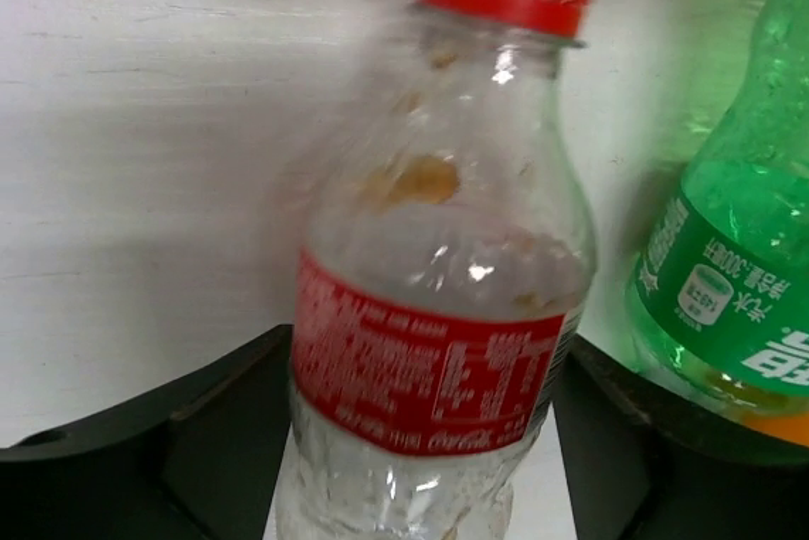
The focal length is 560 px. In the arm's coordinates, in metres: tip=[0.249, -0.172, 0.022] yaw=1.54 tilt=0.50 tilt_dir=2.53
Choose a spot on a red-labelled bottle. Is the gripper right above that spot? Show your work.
Red-labelled bottle: at (432, 357)
Where the gripper would land: (422, 340)
Offset right in the image ~ -0.007 m
Offset up in the image ~ 0.022 m (as if seen from straight overhead; perspective puts the point's pixel below the landing spot)
Image right, in the arm's axes = (cos(yaw), sin(yaw)) = (cos(1.54), sin(1.54)) = (0.031, 1.000)
Image up, in the arm's axes = (-sin(yaw), cos(yaw)) = (-1.000, 0.031)
Move = offset right * image right + offset up * image up = -0.007 * (0.031, 1.000) + 0.022 * (-1.000, 0.031) = (-0.022, -0.006) m
New position = tip + move = (0.249, -0.172) + (-0.022, -0.006) = (0.227, -0.178) m
Distance to move = sqrt((-0.022)**2 + (-0.006)**2) = 0.023 m
Lined up (within 0.02 m)? 0.023 >= 0.02, so no
